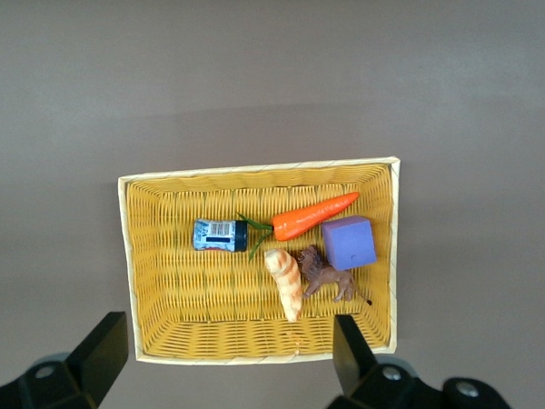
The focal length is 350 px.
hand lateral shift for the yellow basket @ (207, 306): Left: 6 cm
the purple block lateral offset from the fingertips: Right: 14 cm
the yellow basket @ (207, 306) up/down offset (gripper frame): Down: 16 cm
